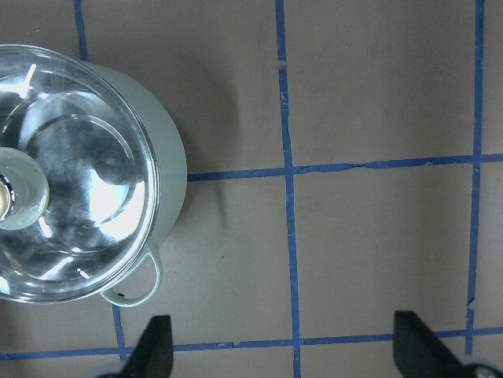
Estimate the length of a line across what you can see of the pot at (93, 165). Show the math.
True size ~ 21.7 cm
Edges: (93, 64), (93, 294)
Size in the image = 294 - 64 = 230 px
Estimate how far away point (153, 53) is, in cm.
44.0
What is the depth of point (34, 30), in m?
0.44
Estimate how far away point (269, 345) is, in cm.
50.0
